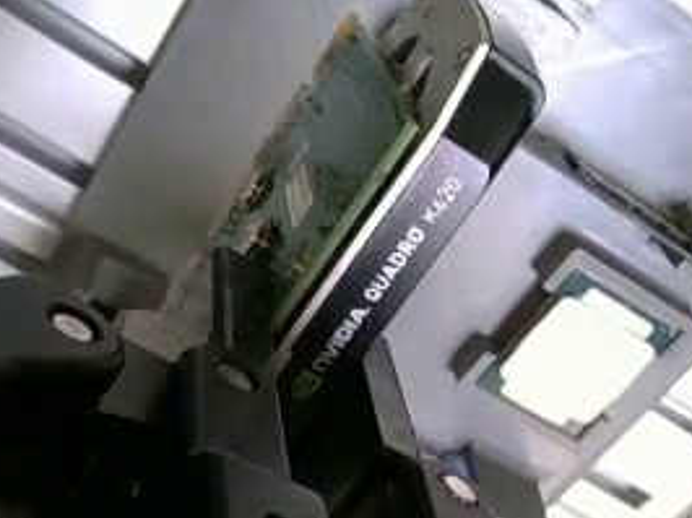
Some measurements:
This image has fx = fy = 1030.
| the gpu at <373, 214> depth estimate | 13.0cm. |
| the spot at pixel <519, 188> depth | 34.3cm. |
| lens-to-spot at pixel <591, 222> distance | 34.9cm. |
| the spot at pixel <659, 209> camera depth | 34.9cm. |
| the spot at pixel <563, 162> depth (from camera) | 33.8cm. |
